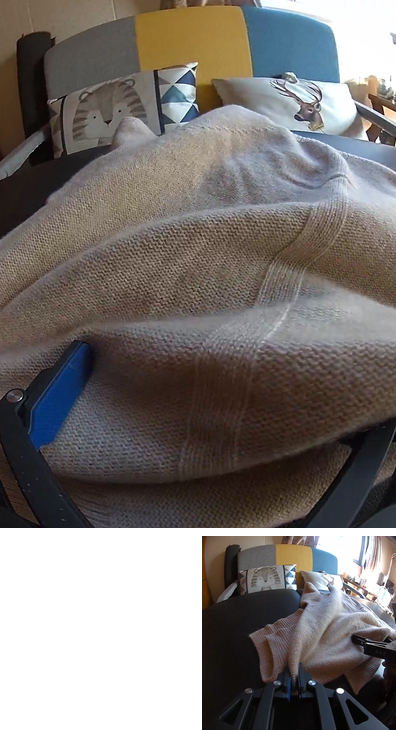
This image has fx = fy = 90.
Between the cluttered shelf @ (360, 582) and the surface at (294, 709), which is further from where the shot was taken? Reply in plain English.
Probably the cluttered shelf @ (360, 582).
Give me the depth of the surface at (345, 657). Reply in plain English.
I'd estimate 0.132 metres.
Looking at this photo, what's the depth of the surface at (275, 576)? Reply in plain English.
0.648 metres from the camera.
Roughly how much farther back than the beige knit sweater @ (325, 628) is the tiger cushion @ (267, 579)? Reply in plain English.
Depth difference is 0.467 metres.
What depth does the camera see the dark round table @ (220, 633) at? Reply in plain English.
The dark round table @ (220, 633) sits about 0.176 metres away.
